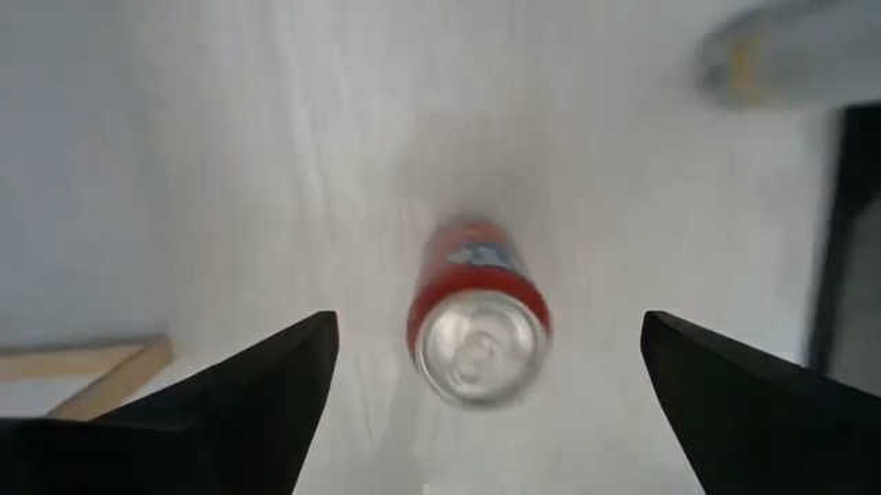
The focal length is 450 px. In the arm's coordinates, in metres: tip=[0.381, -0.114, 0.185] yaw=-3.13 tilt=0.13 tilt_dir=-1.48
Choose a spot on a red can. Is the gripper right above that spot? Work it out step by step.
Red can: pixel (478, 322)
Spot straight below the gripper: (470, 249)
Gap right in the picture: about 0.003 m
Gap up in the picture: about -0.023 m
Picture right, in the arm's axes = (cos(yaw), sin(yaw)) = (cos(-3.13), sin(-3.13)) = (-1.000, -0.012)
Picture up, in the arm's axes = (-sin(yaw), cos(yaw)) = (0.012, -1.000)
Move = gap right * picture right + gap up * picture up = 0.003 * (-1.000, -0.012) + (-0.023) * (0.012, -1.000) = (-0.003, 0.023) m
Goal = tip + move = (0.381, -0.114) + (-0.003, 0.023) = (0.378, -0.091) m
Length of the move = sqrt((-0.003)^2 + 0.023^2) = 0.023 m
Lined up (within 0.02 m)? 0.023 >= 0.02, so no
